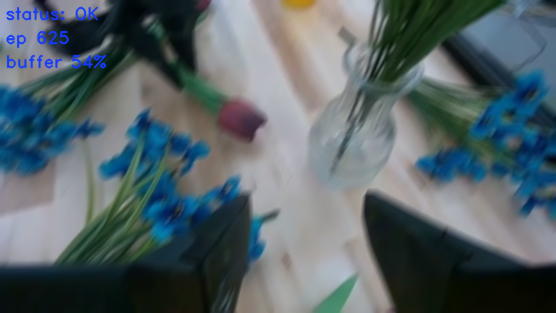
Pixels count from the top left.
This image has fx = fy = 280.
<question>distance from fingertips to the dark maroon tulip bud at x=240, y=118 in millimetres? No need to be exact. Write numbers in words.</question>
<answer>one hundred eighty-three millimetres</answer>
